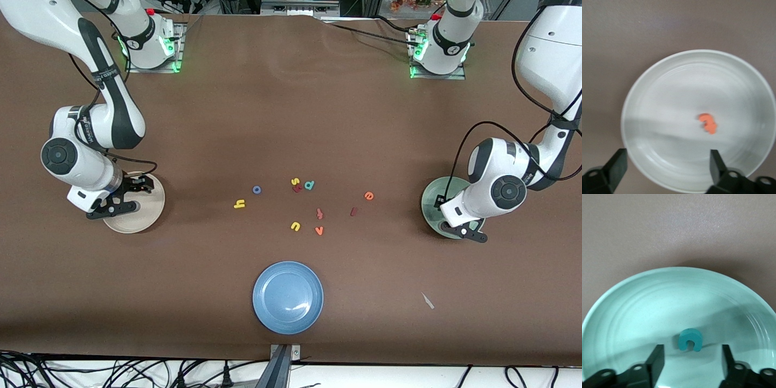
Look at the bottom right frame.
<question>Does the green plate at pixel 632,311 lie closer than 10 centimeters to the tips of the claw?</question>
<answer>Yep.</answer>
